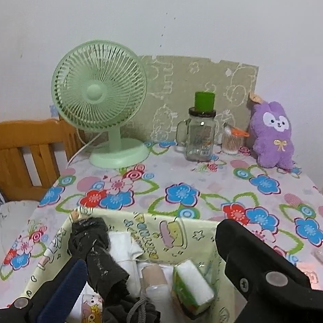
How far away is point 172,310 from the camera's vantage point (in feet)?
0.647

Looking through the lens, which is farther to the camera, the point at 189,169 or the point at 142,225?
the point at 189,169

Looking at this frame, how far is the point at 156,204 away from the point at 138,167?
0.543 ft

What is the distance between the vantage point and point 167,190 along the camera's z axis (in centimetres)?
46.1

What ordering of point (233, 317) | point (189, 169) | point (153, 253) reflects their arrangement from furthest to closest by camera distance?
point (189, 169)
point (153, 253)
point (233, 317)

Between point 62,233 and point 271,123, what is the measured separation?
591 millimetres

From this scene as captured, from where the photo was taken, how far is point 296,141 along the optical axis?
2.200 ft

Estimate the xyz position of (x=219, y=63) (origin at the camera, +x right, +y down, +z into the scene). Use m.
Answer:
(0.172, -0.312, 0.584)

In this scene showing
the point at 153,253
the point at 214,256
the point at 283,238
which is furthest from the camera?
the point at 283,238

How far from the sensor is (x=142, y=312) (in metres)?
0.160

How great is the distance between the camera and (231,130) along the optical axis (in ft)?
1.920

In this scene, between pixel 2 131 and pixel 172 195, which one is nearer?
pixel 172 195

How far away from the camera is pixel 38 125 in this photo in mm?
654

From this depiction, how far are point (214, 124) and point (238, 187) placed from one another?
177 mm

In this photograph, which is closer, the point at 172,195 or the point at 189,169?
the point at 172,195

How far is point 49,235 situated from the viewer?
333mm

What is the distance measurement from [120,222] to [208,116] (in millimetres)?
374

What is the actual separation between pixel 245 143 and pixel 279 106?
0.184m

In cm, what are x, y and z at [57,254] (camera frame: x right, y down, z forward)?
(-12.1, 9.9, 20.0)

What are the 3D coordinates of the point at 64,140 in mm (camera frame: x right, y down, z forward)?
(-334, -82, 671)

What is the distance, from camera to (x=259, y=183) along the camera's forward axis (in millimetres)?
484

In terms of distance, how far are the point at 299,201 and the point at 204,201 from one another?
242mm

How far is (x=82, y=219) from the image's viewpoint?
9.42 inches
